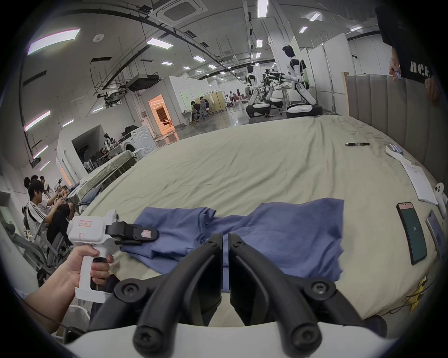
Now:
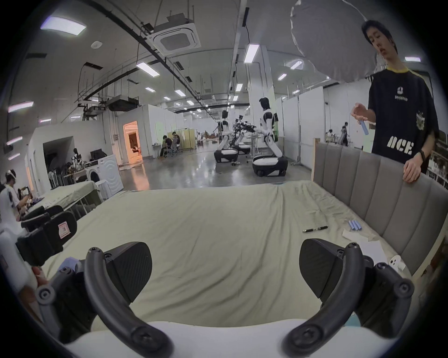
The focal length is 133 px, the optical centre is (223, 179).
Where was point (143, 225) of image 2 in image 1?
[181, 158]
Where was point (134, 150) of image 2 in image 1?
[164, 123]
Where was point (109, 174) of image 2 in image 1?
[144, 143]
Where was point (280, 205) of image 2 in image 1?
[319, 128]
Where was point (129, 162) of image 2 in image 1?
[162, 133]
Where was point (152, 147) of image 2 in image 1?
[182, 115]
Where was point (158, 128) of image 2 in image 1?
[184, 96]
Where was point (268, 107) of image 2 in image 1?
[293, 55]
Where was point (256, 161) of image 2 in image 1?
[290, 109]
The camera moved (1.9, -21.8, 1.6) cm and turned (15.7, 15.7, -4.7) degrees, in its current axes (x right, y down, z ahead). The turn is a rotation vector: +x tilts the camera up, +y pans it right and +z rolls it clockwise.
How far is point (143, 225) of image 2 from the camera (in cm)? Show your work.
In image 1: (181, 158)
Lens distortion: too large to triangulate
Estimated depth ~ 63.1 cm
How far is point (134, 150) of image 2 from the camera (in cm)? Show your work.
In image 1: (164, 123)
Lens distortion: too large to triangulate
Estimated depth ~ 671.7 cm
